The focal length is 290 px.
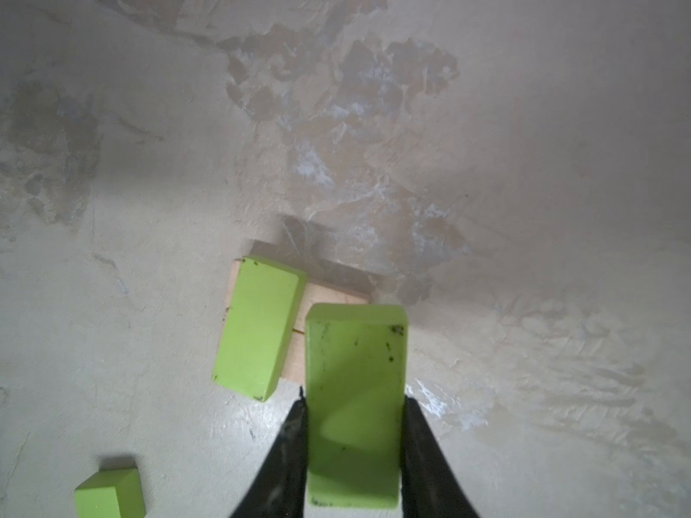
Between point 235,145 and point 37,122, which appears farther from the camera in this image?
point 37,122

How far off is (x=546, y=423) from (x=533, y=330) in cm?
4.4

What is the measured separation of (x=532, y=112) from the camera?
141 mm

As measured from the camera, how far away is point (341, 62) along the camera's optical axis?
15.7 cm

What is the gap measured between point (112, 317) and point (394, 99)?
211 mm

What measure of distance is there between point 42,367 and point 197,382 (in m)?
0.11

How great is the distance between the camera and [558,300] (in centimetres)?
14.2

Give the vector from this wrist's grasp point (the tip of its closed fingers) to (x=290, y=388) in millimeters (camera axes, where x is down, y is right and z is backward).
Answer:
(20, -33, -75)

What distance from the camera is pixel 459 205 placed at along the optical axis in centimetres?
14.9

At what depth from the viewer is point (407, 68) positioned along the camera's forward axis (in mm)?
151

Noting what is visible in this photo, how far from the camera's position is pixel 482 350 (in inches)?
5.90

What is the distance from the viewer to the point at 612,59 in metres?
0.13

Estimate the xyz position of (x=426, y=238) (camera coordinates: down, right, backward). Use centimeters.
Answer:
(-1.0, 4.3, -15.3)

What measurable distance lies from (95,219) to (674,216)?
1.043 feet

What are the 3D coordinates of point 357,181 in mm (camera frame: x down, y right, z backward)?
(-40, 7, -158)

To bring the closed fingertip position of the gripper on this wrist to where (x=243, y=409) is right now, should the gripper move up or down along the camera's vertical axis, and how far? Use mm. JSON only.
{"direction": "down", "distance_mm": 34}

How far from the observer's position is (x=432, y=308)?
6.05 inches

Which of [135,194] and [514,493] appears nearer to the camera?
[514,493]

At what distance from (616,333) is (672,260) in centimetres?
4.0

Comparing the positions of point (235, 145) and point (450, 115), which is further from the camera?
point (235, 145)

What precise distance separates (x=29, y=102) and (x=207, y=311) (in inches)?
7.00

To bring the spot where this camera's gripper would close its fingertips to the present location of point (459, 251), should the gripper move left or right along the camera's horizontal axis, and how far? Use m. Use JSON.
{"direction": "right", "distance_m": 0.058}

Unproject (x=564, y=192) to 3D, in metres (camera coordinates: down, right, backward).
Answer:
(-0.031, 0.108, -0.140)

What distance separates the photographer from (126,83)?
182 millimetres

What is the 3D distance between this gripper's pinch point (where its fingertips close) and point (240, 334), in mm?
71
